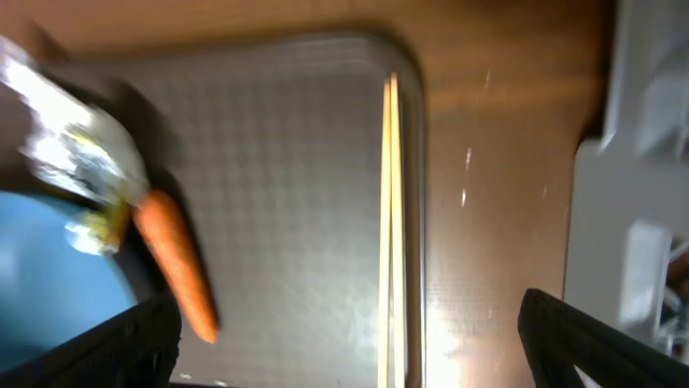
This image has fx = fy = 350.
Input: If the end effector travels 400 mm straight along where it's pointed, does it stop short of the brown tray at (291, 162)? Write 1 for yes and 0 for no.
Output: 0
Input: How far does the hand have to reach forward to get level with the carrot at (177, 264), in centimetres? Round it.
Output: approximately 15 cm
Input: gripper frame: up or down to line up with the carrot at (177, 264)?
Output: down
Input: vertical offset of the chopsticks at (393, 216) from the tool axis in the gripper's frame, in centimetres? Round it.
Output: down: 5 cm
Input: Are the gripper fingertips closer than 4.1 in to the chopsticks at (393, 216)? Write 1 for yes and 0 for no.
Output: 0
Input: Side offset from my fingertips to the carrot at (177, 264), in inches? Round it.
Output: left: 5 in
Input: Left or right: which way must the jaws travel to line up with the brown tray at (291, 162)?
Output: left
